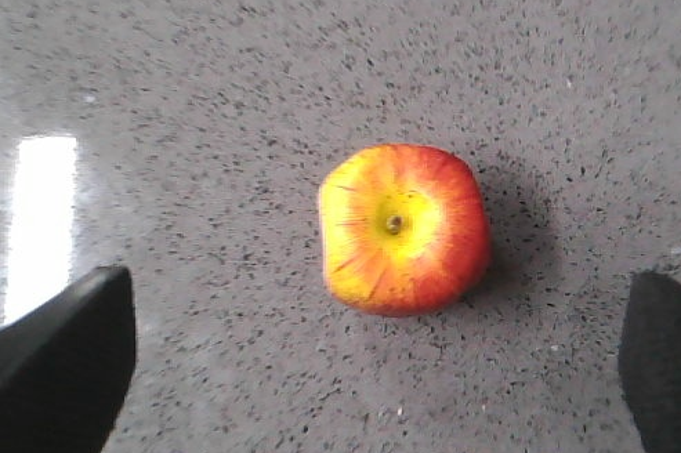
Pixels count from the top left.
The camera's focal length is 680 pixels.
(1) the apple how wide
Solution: Looks like 5.9 cm.
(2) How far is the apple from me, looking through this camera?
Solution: The depth is 24.9 cm.
